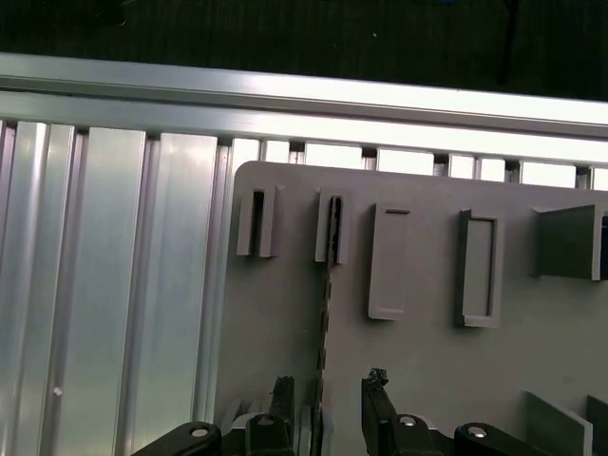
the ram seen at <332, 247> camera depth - 17.5 cm.
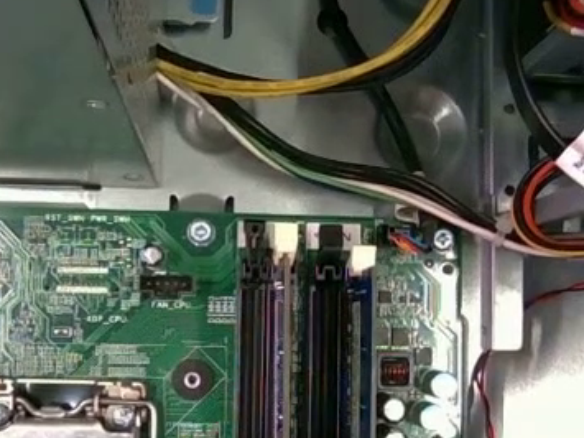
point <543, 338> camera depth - 21.6 cm.
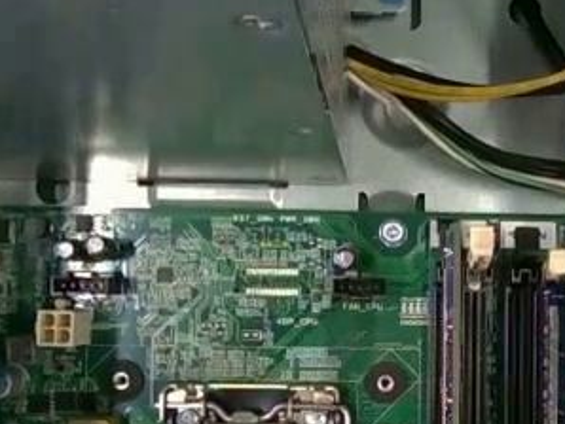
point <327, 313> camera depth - 21.7 cm.
